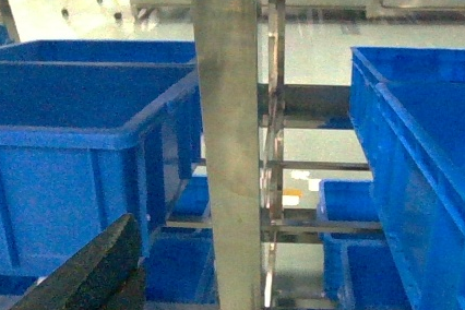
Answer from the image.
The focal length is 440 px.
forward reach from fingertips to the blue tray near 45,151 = 27.4 centimetres
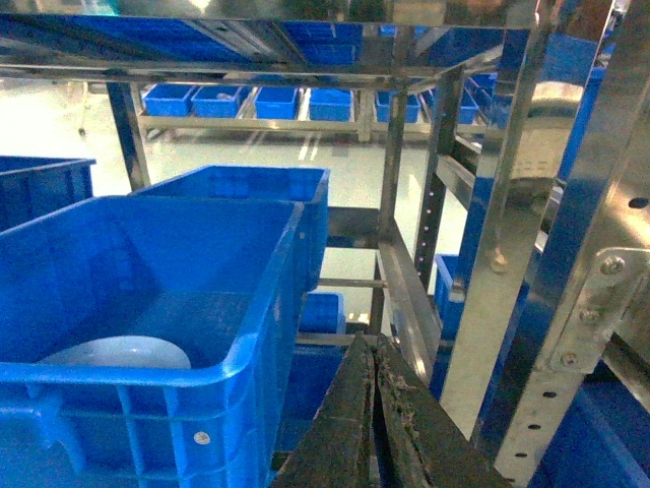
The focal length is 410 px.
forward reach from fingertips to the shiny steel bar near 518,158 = 16.5 centimetres
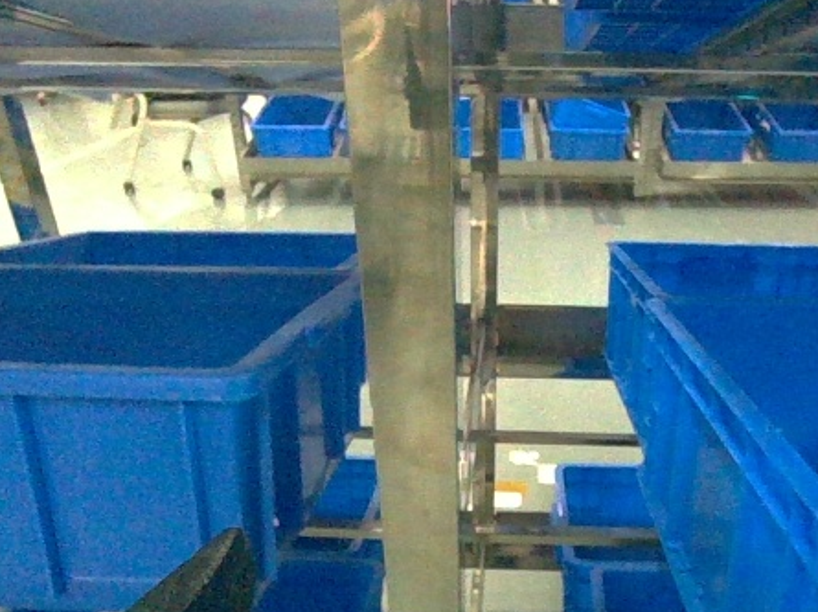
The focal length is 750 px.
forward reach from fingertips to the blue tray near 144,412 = 29.0 centimetres
